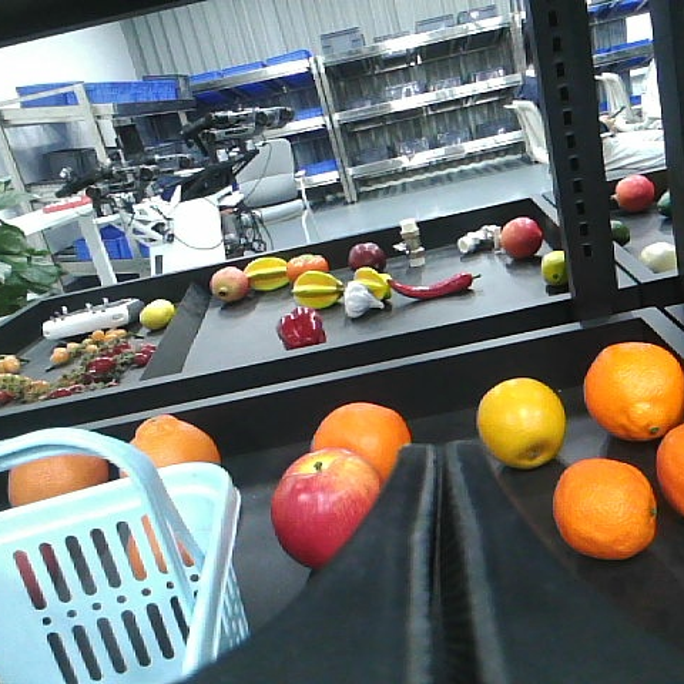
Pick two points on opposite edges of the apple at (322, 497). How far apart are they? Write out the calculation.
Physical size ≈ 9.2 cm
Edge pixels: (285, 549), (354, 454)
Size in the image = √((354 − 285)² + (549 − 454)²) = 117 px
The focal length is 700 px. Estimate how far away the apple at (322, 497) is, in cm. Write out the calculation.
Depth = focal length × physical size / size in the image = 700 × 9.2 / 117 = 55.0 cm
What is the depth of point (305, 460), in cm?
61.5
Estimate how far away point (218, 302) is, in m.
1.554
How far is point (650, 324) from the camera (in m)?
0.784
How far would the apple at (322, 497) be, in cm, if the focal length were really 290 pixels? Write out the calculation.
Depth = focal length × physical size / size in the image = 290 × 9.2 / 117 = 22.8 cm
